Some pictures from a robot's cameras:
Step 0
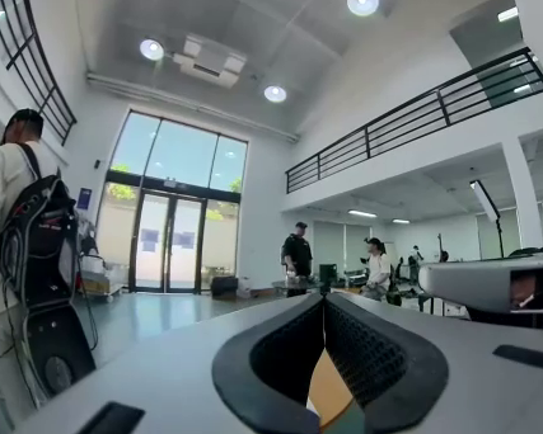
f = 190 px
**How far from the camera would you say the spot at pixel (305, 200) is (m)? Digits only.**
4.36

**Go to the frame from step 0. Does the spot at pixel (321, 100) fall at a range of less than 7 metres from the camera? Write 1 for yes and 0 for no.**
1

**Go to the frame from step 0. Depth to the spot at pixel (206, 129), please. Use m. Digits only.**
4.96

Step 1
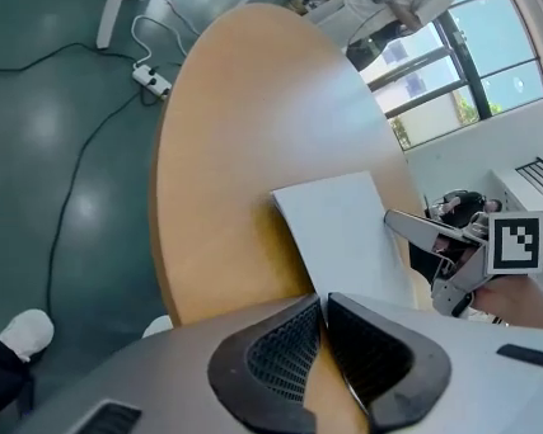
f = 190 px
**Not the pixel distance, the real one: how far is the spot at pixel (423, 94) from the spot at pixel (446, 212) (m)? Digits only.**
2.80

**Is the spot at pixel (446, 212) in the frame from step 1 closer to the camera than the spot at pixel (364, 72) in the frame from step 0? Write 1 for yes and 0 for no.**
1

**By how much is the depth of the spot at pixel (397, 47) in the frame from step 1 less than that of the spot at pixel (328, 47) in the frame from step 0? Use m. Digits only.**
0.85

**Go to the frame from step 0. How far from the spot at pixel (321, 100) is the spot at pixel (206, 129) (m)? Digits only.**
3.14

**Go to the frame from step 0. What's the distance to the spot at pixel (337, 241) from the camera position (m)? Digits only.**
6.26

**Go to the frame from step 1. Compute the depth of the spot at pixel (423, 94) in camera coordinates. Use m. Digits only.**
2.61

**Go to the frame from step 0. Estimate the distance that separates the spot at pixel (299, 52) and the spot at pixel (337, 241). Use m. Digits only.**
5.73

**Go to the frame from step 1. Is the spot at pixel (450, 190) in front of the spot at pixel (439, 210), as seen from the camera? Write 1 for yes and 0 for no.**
0

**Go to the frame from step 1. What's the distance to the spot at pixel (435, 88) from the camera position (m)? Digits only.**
2.41

